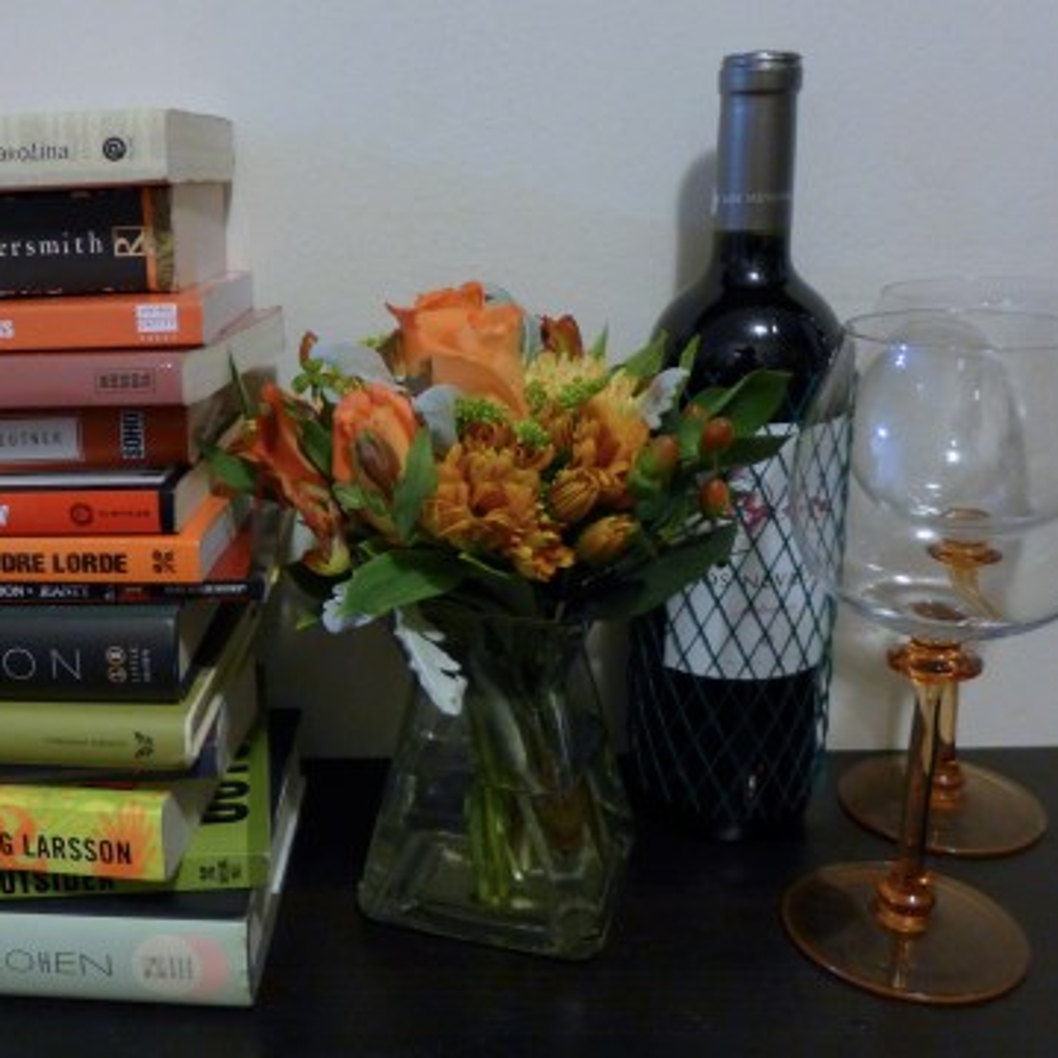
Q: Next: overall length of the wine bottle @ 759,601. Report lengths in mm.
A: roughly 287 mm
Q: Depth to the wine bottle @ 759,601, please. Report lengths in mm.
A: roughly 594 mm
